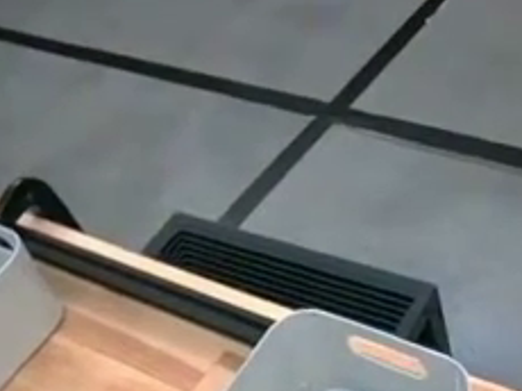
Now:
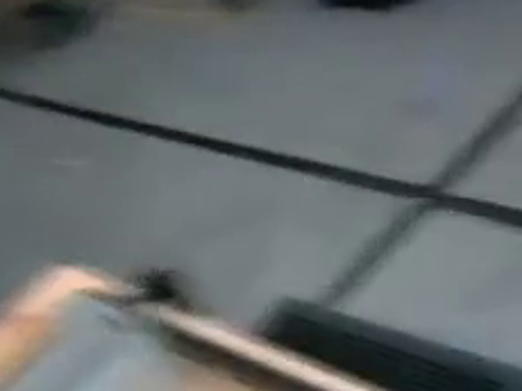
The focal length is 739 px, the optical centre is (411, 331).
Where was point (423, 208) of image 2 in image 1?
[325, 124]
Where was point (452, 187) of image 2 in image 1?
[356, 103]
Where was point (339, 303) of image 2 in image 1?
[235, 218]
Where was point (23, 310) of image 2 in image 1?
out of view
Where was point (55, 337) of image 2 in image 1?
out of view
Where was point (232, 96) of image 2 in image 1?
[118, 3]
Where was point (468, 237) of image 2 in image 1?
[372, 154]
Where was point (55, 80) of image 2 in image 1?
out of view
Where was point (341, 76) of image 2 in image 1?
out of view
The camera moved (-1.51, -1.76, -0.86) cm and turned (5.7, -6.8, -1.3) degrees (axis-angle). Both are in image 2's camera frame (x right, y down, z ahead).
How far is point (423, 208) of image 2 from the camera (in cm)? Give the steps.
Same point in image 1: (325, 124)
Lens distortion: small
Without the rotation = (325, 124) rotated by (-5.7, 6.8, 1.3) degrees = (418, 202)
Parallax in y = 202 − 208 = -6 px, too small to triangulate
Estimated depth ≈ 220.2 cm
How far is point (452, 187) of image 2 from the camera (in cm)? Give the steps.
Same point in image 1: (356, 103)
Lens distortion: small
Without the rotation = (356, 103) rotated by (-5.7, 6.8, 1.3) degrees = (448, 182)
Parallax in y = 182 − 187 = -5 px, too small to triangulate
Estimated depth ≈ 223.8 cm
